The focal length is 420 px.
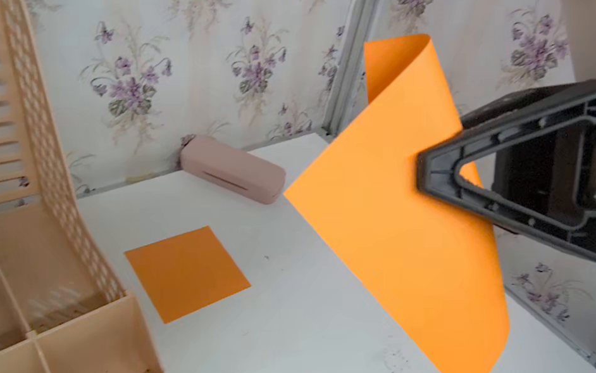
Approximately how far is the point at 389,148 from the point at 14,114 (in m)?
0.49

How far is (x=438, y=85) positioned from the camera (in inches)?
6.61

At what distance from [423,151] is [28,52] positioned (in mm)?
405

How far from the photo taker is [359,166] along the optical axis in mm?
162

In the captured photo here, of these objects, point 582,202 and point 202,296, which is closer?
point 582,202

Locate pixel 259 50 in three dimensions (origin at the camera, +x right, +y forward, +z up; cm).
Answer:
(-6.0, 75.4, 20.9)

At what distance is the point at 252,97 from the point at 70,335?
0.51 metres

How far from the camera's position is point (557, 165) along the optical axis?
0.17 m

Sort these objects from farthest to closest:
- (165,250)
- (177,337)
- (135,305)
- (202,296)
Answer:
(165,250) → (202,296) → (177,337) → (135,305)

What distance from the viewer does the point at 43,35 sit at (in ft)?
1.77

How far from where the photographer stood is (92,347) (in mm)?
405

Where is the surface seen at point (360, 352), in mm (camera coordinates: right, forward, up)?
(80, 516, -198)

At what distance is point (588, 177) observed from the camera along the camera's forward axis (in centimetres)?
16.6

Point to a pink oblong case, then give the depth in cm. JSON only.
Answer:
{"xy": [232, 177], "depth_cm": 69.3}

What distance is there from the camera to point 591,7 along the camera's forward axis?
18.7cm

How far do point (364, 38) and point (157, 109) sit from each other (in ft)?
1.38

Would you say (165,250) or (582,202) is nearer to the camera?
(582,202)

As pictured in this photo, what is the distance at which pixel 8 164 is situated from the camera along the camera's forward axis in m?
0.54
